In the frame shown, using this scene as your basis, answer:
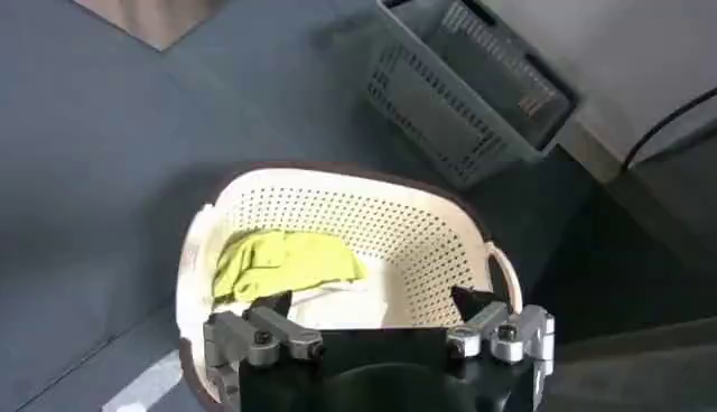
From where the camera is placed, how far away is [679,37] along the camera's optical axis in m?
0.833

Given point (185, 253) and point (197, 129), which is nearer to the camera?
point (185, 253)

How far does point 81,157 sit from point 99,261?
0.621 ft

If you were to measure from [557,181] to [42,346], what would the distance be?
3.681ft

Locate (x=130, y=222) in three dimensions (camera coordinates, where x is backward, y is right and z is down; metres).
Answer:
(-0.557, -0.342, 0.024)

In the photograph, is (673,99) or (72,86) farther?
(673,99)

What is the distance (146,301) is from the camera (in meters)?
0.506

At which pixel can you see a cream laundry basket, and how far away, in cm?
(370, 224), 58.1 cm

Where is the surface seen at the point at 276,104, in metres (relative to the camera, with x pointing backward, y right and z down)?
(-0.786, -0.170, -0.217)

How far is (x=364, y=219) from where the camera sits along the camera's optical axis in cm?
57.4

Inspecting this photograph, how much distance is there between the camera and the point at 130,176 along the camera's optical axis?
595mm

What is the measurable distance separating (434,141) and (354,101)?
21.0 cm

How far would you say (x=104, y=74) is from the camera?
27.39 inches

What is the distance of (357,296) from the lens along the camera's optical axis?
0.595m

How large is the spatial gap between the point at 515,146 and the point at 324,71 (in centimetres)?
47.7

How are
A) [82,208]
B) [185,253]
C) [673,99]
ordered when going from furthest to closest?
[673,99]
[82,208]
[185,253]

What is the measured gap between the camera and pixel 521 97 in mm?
927

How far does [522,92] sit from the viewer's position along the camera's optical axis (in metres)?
0.921
